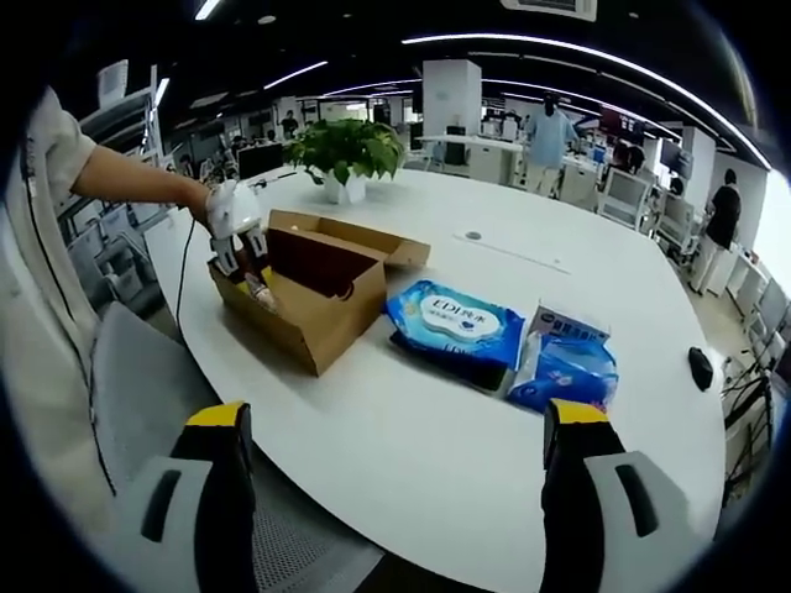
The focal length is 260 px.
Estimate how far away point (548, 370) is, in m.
0.251
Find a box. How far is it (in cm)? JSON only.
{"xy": [328, 287], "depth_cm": 44.5}
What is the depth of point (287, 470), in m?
0.211
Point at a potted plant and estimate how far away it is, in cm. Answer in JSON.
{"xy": [350, 151], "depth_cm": 68.2}
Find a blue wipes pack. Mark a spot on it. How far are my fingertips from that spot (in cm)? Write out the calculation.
Where the fingertips would meet: pixel (418, 398), depth ≈ 12.8 cm
Blue wipes pack: pixel (443, 320), depth ≈ 32.1 cm
Forward = object depth - fingertip depth = 32.1 - 12.8 = 19.3 cm
Right of the fingertips ≈ 4.6 cm
Down from the fingertips ≈ -2.0 cm
Total distance = √(forward² + right² + down²) = √(19.3² + 4.6² + (-2.0)²) = 19.9 cm
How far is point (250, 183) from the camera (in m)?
1.356
